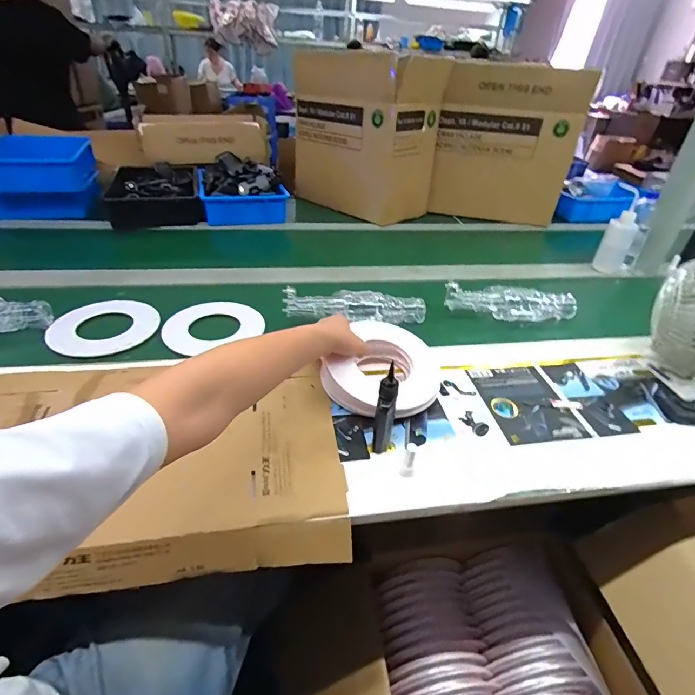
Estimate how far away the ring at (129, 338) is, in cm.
80.3
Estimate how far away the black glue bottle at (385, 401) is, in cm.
55.8
